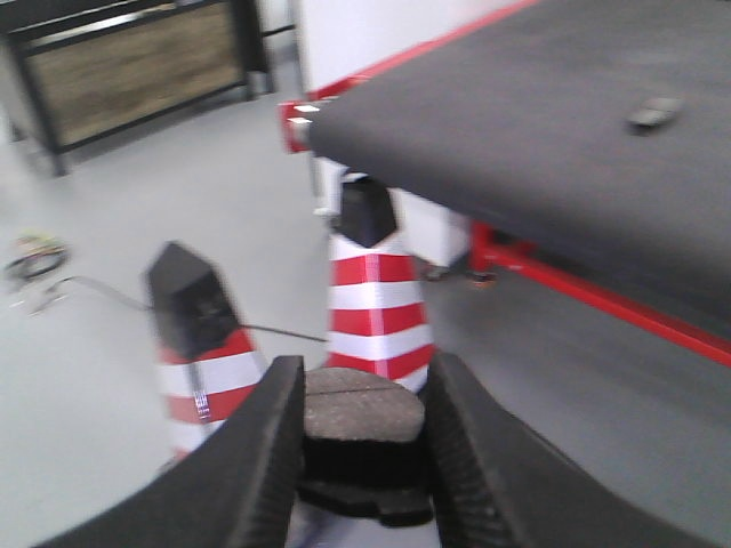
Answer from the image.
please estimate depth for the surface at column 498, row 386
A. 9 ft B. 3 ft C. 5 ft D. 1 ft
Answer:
C.
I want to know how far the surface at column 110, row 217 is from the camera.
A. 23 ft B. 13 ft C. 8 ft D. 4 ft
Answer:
C.
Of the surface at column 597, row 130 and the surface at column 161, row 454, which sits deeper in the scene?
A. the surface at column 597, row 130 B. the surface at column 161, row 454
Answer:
B.
